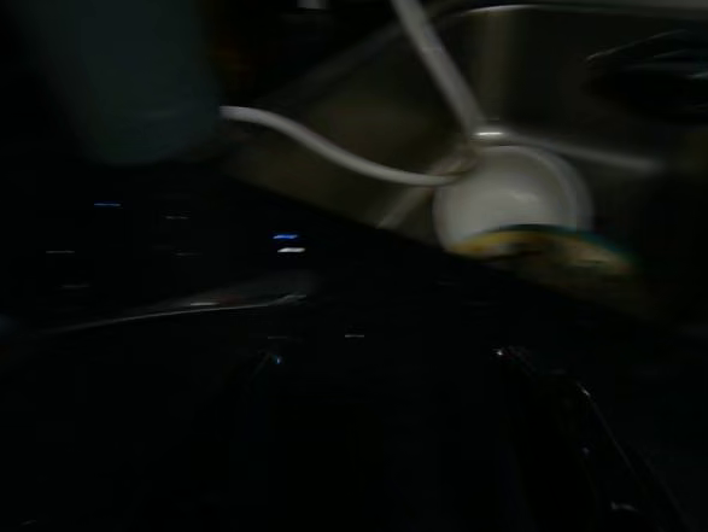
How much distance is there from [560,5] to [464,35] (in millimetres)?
118

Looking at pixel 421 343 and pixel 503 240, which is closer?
pixel 421 343

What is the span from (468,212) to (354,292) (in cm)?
35.9

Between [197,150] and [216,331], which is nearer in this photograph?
[216,331]

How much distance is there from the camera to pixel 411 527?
0.128 metres

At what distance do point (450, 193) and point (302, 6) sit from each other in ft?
0.836

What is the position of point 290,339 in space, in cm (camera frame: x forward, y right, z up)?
(21.0, -2.8, -3.2)

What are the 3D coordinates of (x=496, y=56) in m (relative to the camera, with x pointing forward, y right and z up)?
(0.632, 0.184, 0.272)

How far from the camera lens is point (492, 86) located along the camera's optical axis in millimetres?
652

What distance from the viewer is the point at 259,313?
226mm

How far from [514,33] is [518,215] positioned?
0.243 meters

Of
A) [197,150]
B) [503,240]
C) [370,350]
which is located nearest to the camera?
[370,350]

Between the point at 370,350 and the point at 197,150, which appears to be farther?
the point at 197,150

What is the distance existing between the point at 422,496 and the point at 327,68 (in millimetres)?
437

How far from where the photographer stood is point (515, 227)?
0.538m

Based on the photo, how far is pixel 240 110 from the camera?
0.408 meters

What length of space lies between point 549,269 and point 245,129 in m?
0.323

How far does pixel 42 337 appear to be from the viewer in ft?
0.746

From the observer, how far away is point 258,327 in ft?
0.714

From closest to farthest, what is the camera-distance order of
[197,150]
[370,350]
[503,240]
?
1. [370,350]
2. [197,150]
3. [503,240]

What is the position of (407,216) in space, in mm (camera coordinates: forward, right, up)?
(598, 64, 60)

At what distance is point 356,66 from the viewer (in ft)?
1.639

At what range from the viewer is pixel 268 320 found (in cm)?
22.1
